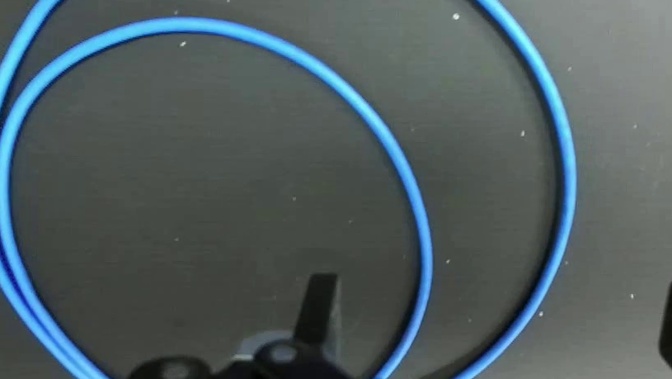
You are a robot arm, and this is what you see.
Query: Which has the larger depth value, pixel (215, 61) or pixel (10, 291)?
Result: pixel (10, 291)
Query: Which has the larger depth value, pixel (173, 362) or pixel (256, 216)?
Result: pixel (256, 216)
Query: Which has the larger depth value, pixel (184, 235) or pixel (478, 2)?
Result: pixel (184, 235)
